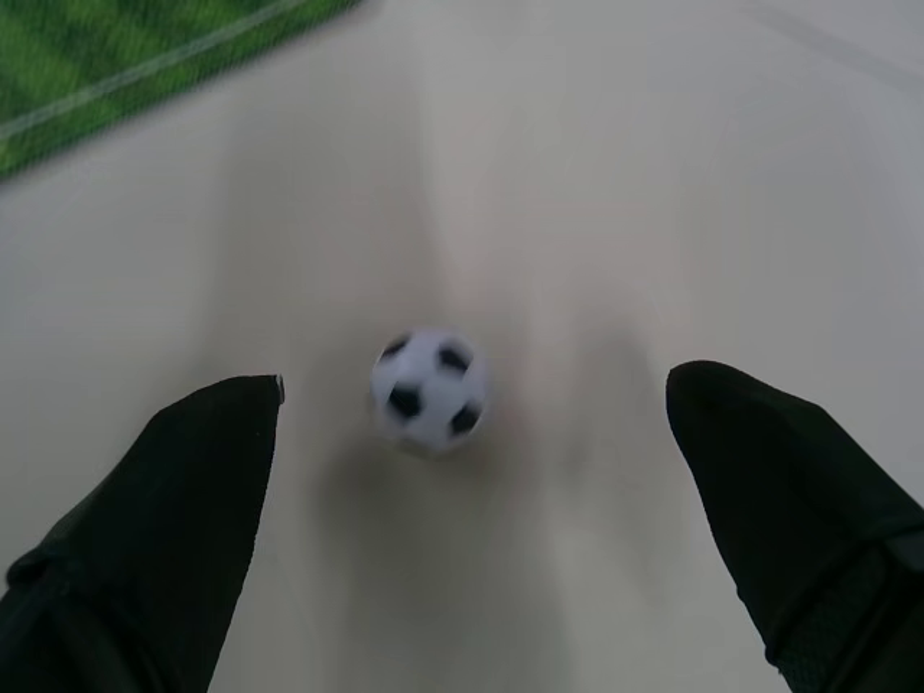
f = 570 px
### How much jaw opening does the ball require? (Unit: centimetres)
2.4

